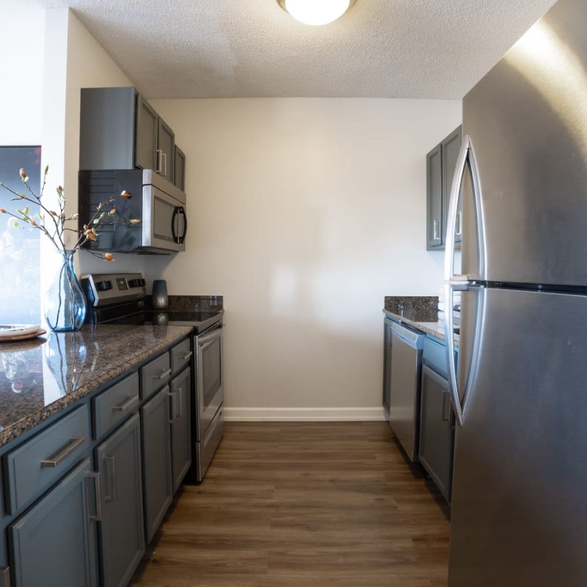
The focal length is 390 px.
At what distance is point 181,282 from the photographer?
3162 millimetres

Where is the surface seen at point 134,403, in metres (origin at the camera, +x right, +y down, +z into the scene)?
(-0.58, 0.40, 1.41)

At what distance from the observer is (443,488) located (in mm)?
1891

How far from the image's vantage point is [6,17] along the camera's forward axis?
2090 mm

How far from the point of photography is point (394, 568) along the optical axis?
160cm

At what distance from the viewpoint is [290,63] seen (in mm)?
2580

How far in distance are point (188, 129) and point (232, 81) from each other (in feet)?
1.79

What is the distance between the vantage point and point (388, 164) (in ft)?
10.3

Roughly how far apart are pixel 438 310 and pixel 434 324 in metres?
0.86

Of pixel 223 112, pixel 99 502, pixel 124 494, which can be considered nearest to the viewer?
pixel 99 502

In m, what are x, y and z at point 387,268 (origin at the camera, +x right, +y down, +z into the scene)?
(0.77, -0.20, 3.16)

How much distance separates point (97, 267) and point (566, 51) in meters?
2.43

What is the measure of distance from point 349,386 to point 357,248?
1141 mm

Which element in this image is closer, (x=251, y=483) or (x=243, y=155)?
(x=251, y=483)

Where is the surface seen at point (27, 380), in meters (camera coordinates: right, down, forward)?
(-0.75, 0.24, 1.08)

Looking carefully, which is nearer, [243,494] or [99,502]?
[99,502]

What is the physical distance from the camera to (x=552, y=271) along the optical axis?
2.46 ft

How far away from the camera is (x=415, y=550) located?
67.0 inches

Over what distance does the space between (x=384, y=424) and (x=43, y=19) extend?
3.45 meters

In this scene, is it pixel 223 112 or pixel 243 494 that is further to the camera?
pixel 223 112

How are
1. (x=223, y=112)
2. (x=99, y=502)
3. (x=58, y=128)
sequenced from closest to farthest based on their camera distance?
1. (x=99, y=502)
2. (x=58, y=128)
3. (x=223, y=112)

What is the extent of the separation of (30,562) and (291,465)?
5.76 feet

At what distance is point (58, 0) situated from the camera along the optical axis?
1997 millimetres
